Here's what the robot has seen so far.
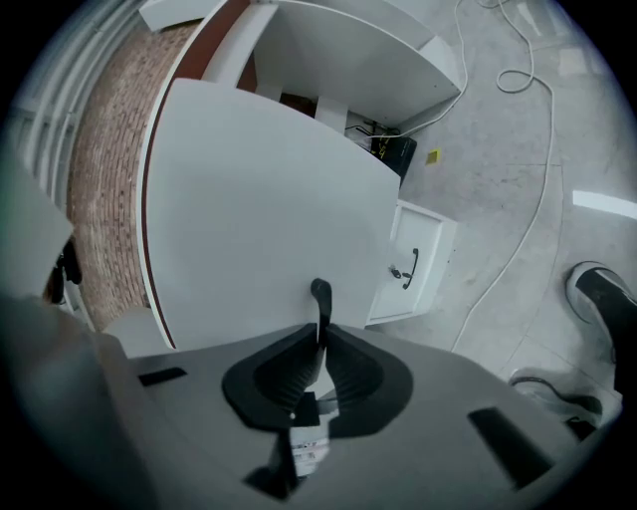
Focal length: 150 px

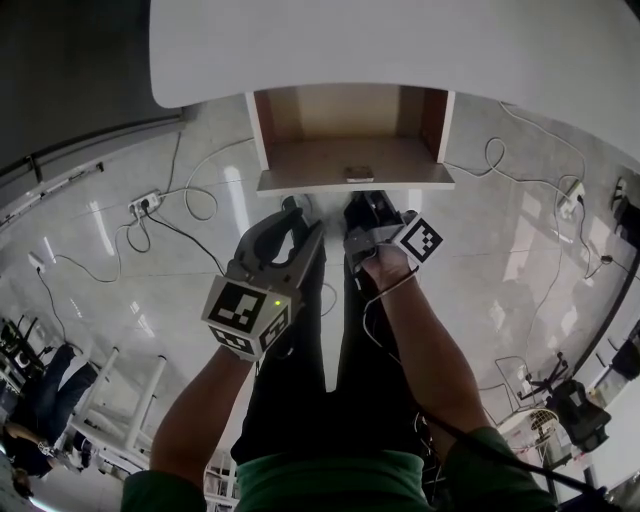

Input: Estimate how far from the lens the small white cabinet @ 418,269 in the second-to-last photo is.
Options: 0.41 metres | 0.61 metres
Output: 0.41 metres
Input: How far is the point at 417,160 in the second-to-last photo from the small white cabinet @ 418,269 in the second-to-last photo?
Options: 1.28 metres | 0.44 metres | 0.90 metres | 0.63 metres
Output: 0.44 metres
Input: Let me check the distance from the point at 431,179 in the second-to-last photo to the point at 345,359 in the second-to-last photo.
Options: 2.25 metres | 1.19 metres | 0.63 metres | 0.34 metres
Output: 0.63 metres
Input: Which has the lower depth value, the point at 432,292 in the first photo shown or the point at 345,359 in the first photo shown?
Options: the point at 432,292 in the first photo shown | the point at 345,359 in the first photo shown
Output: the point at 345,359 in the first photo shown
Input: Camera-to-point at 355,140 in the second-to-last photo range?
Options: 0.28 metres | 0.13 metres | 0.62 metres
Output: 0.62 metres
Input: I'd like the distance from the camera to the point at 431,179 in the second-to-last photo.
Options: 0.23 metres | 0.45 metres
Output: 0.45 metres
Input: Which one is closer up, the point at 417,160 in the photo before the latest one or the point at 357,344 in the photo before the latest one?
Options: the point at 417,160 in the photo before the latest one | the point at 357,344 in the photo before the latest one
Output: the point at 357,344 in the photo before the latest one
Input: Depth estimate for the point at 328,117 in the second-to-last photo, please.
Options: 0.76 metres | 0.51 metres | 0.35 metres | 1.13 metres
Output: 0.51 metres
